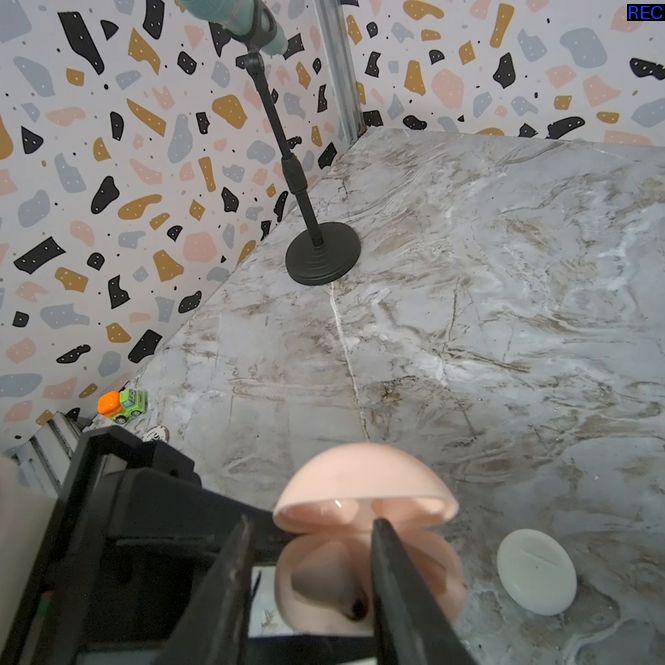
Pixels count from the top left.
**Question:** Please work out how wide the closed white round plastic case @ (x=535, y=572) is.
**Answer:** 0.050 m

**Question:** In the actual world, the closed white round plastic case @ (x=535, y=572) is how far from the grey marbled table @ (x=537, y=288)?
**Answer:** 0.272 m

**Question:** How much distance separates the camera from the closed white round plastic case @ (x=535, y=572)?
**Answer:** 0.264 m

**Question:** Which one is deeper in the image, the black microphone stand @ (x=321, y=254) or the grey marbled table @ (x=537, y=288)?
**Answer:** the black microphone stand

